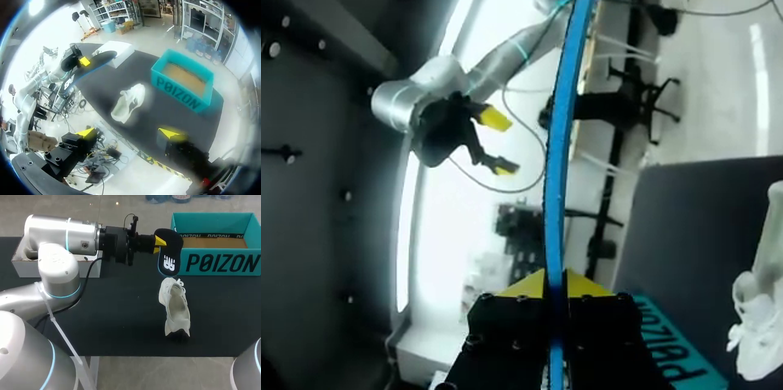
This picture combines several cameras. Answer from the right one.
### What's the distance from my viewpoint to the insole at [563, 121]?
0.09m

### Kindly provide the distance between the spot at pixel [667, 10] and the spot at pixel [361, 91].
3.59m

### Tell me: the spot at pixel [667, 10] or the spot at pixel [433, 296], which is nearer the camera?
the spot at pixel [667, 10]

